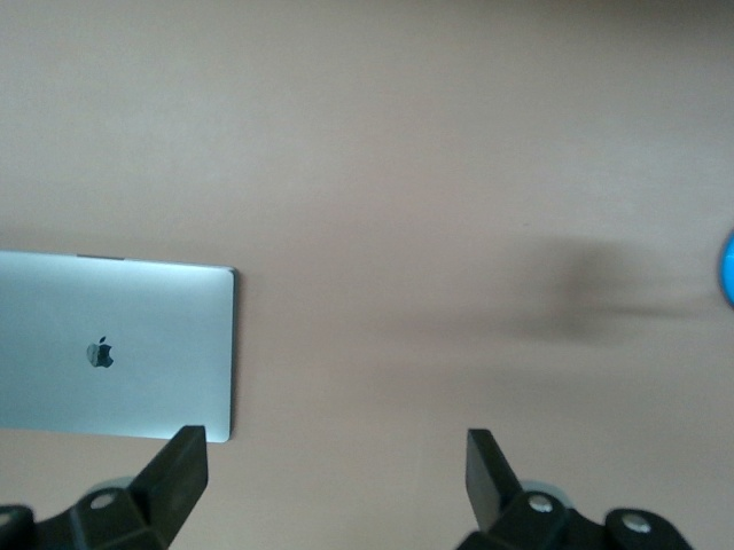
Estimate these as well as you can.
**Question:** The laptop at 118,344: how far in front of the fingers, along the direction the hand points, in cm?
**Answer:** 34.3 centimeters

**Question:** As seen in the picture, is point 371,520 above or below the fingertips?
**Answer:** below

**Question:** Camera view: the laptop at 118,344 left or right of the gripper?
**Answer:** left

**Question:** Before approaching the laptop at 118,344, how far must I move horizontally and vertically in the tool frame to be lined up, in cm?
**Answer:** left by 27.6 centimeters and down by 5.8 centimeters

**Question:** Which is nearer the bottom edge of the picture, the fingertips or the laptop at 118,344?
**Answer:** the fingertips

